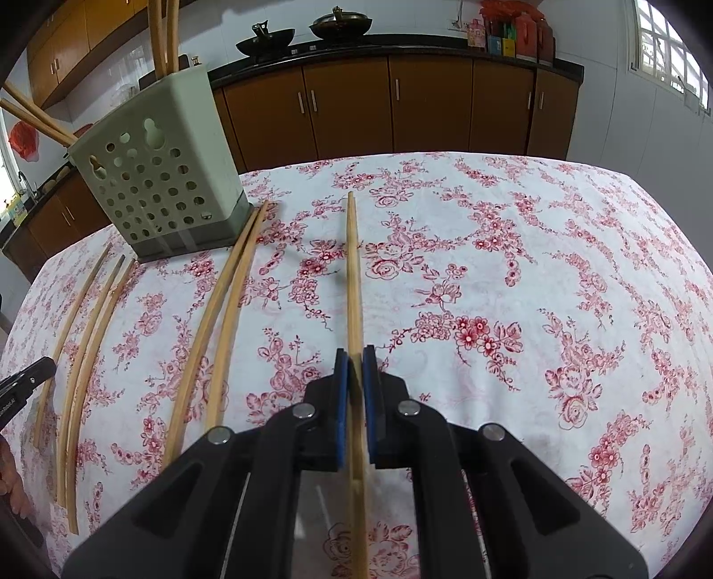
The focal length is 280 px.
Which is further into the scene, the surface at [534, 419] or the surface at [312, 405]?
[a] the surface at [312, 405]
[b] the surface at [534, 419]
Answer: [b]
I'm trying to figure out if the surface at [428, 76] or the surface at [280, 172] is closer to the camera. Which?
[a] the surface at [280, 172]
[b] the surface at [428, 76]
Answer: [a]
What distance separates the surface at [279, 407] from the camera?
[a] 6.4 cm
[b] 11.8 cm
Answer: [b]
What's the range from the camera to the surface at [257, 361]?
[a] 9.6 cm
[b] 13.5 cm
[c] 6.8 cm
[d] 19.0 cm
Answer: [b]
Measure how far the surface at [534, 419] and the surface at [280, 172] are from each other.
[a] 31.2 cm
[b] 64.5 cm
Answer: [a]
